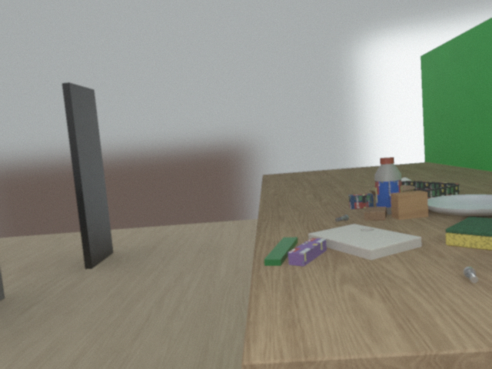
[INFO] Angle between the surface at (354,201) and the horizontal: 89°
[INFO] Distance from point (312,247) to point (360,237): 10 cm
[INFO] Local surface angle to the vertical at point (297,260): 0°
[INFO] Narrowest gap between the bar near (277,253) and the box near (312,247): 1 cm
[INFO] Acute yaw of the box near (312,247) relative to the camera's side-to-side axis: 58°
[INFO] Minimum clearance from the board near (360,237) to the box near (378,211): 10 cm
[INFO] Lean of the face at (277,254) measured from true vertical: 90°
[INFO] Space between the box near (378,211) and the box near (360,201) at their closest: 8 cm
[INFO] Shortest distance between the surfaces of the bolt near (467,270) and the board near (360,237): 12 cm
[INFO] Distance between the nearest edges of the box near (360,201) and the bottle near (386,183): 4 cm
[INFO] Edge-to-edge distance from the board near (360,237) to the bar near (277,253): 2 cm
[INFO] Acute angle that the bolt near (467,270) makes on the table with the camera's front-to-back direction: 18°
